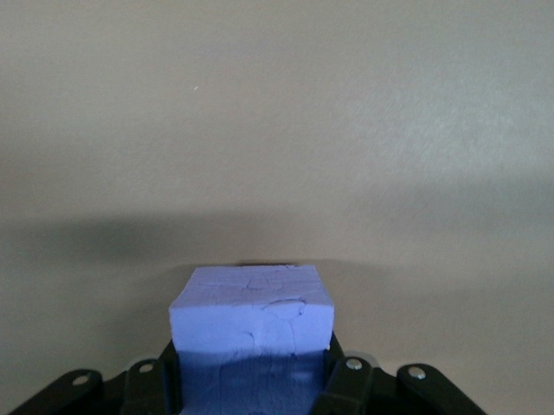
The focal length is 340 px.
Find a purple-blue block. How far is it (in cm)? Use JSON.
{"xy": [253, 326], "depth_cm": 12.0}
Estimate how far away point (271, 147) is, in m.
0.20
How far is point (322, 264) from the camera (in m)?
0.21
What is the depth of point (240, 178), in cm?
20.5
